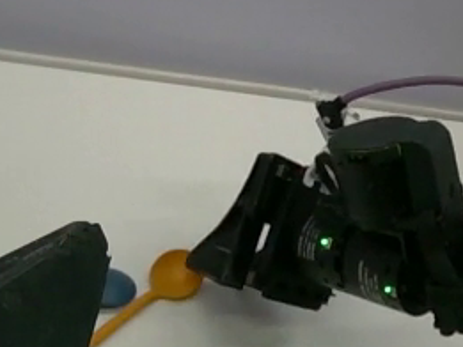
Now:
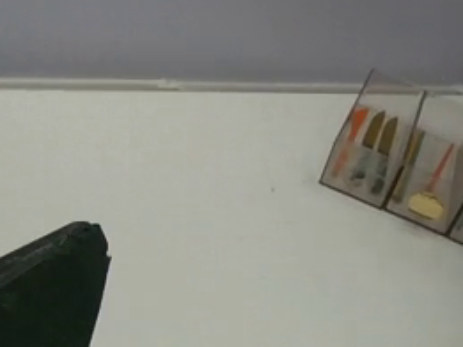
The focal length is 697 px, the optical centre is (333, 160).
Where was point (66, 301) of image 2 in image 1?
on the gripper
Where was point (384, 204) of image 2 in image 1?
out of view
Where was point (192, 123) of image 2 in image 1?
hidden
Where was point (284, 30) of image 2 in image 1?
[442, 56]
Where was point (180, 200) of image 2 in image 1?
hidden
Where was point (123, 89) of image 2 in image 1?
[277, 95]
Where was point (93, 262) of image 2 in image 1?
on the gripper
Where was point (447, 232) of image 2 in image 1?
out of view
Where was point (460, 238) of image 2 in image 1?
out of view
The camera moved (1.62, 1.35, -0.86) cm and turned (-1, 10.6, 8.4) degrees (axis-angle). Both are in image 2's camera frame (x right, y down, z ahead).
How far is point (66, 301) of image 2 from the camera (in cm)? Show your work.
In image 1: it moves with the camera, so can't triangulate
Depth by eye ≈ 13.0 cm
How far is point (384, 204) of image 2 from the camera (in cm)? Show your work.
In image 1: out of view, so can't triangulate
Depth by eye ≈ 78.3 cm
